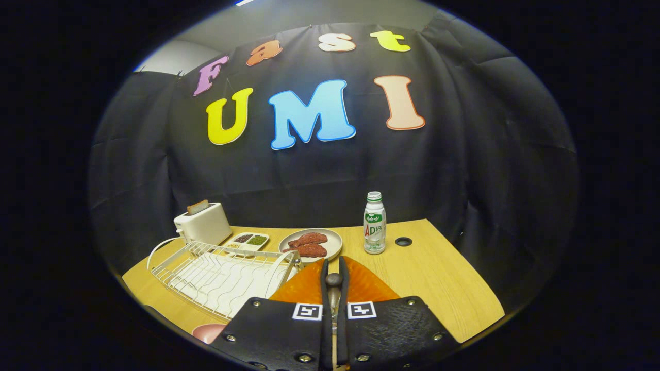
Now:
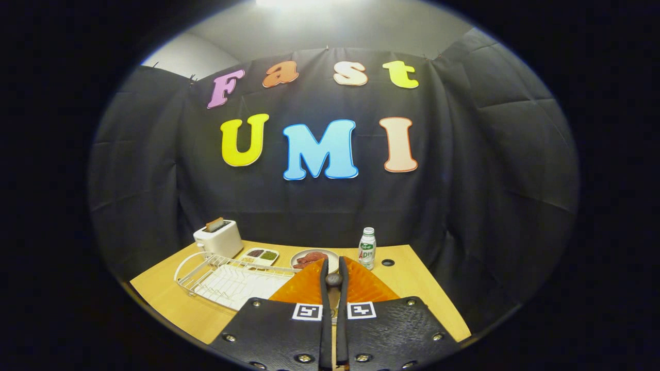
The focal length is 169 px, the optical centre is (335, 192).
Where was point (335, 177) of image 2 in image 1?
[330, 139]
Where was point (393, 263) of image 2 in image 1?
[409, 242]
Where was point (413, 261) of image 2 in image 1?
[434, 238]
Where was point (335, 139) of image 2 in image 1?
[325, 100]
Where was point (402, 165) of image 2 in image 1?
[407, 122]
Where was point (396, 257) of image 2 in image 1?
[413, 235]
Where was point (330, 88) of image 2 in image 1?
[316, 56]
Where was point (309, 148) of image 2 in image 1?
[297, 112]
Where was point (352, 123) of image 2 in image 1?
[343, 82]
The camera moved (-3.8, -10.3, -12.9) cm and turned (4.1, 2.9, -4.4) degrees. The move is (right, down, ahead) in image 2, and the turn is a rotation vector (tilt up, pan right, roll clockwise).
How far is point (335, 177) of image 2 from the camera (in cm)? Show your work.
Match in image 1: (330, 139)
Lens distortion: too large to triangulate
Depth ≈ 76.0 cm
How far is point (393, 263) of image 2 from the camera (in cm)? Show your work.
Match in image 1: (409, 242)
Lens distortion: too large to triangulate
Depth ≈ 60.2 cm
